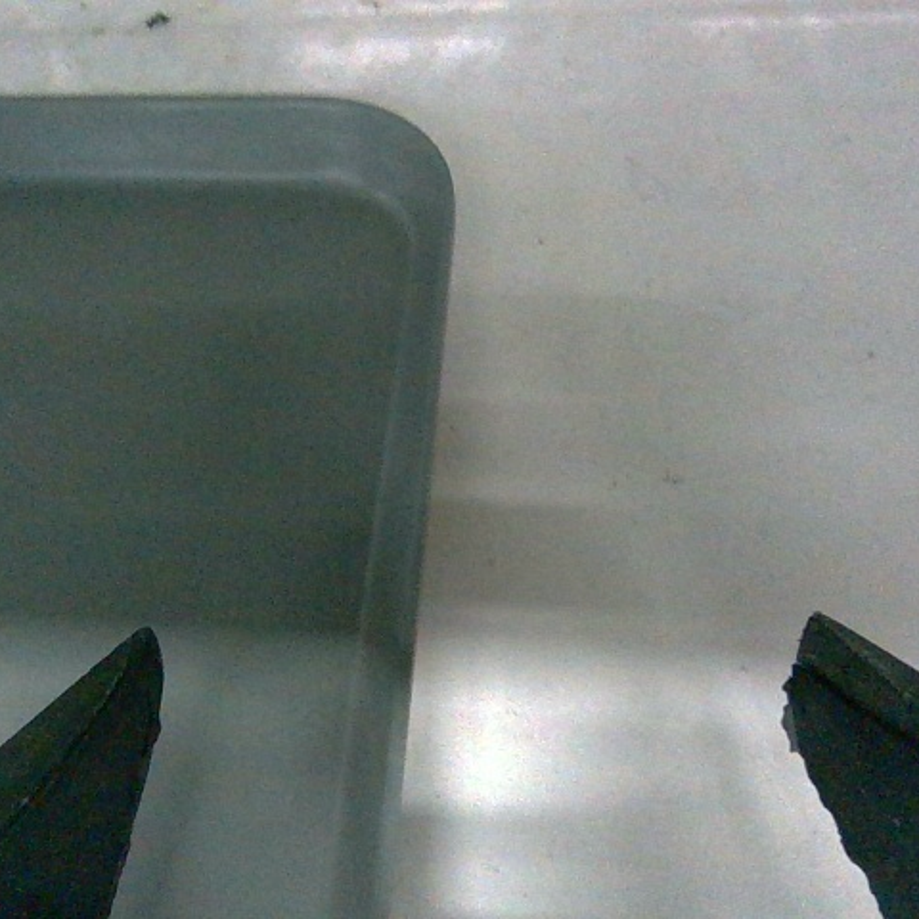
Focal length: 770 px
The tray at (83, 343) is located 4.4 in from the end effector's fingertips.
